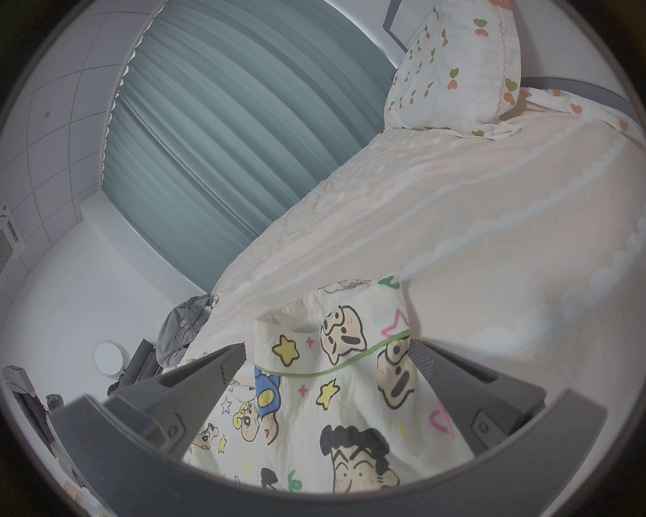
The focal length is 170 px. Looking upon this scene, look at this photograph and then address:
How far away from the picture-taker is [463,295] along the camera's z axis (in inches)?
3.45

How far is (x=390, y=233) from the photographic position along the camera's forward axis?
186 mm

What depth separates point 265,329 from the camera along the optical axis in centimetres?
12.9

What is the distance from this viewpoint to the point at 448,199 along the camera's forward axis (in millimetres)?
149

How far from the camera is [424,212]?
0.164 m

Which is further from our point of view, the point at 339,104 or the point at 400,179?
the point at 339,104

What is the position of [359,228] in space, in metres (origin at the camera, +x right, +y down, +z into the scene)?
(0.053, -0.043, 0.244)

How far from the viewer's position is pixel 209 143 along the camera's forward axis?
108.1cm

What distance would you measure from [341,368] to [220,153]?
160.8 centimetres

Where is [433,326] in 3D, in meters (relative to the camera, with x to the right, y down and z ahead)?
(0.067, 0.040, 0.090)

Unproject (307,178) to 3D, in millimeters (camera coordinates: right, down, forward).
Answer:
(-111, -600, 1230)

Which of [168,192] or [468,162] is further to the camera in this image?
[168,192]

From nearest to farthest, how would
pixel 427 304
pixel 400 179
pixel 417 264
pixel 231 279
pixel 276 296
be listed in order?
pixel 427 304 < pixel 417 264 < pixel 400 179 < pixel 276 296 < pixel 231 279

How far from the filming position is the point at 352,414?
7.4 centimetres

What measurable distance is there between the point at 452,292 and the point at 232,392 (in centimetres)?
23.8

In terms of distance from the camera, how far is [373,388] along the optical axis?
7.9 centimetres

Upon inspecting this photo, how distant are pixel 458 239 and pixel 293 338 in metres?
0.154

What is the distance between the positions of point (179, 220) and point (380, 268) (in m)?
2.220

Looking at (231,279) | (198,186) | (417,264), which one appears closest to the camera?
(417,264)

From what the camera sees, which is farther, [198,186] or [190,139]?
[198,186]

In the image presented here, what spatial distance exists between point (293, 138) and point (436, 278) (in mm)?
1301

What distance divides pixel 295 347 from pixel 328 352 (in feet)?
0.087

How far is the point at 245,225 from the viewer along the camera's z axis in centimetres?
153.2
